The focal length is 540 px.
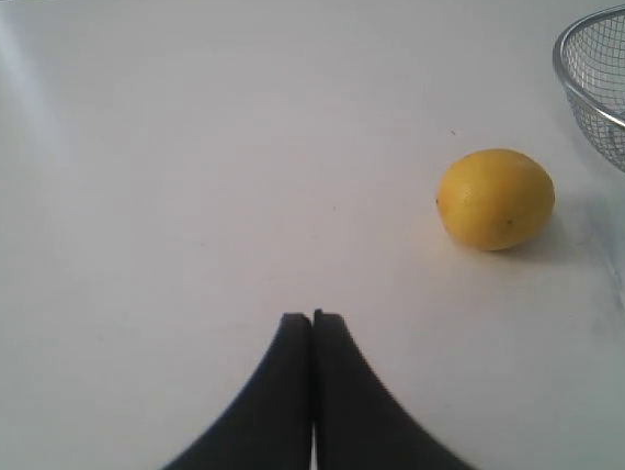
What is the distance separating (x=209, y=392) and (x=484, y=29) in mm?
448

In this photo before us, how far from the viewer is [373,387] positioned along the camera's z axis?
0.09 m

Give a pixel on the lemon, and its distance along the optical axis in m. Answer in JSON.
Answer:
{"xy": [497, 199], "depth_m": 0.275}

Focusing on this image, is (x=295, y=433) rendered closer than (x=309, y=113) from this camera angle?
Yes

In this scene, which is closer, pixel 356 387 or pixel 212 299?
pixel 356 387

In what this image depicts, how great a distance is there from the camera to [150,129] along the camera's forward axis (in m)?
0.42

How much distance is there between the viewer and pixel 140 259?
1.036ft

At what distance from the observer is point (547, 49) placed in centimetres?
49.1

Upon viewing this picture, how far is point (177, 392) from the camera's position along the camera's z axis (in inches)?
9.95

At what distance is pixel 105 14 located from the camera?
0.60 m

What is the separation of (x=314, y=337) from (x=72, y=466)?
177 millimetres

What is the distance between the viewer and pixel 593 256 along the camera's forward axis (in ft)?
1.01

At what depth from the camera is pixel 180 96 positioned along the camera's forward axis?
1.500 ft

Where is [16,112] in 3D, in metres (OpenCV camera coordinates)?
(-0.247, -0.102, 0.447)

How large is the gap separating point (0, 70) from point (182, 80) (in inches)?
7.13

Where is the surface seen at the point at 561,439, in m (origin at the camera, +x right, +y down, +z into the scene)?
(0.103, 0.084, 0.232)

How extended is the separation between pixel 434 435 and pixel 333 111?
27.0cm
